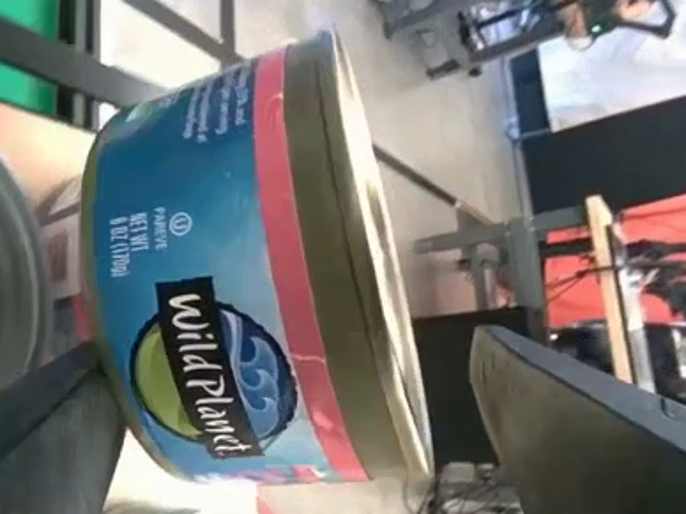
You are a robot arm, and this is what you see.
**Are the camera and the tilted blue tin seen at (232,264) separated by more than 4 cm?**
yep

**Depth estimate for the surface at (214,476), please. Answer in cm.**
9.7 cm

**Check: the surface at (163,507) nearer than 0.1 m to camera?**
nope

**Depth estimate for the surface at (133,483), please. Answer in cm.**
16.2 cm

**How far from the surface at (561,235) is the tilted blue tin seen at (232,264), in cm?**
301.6 cm

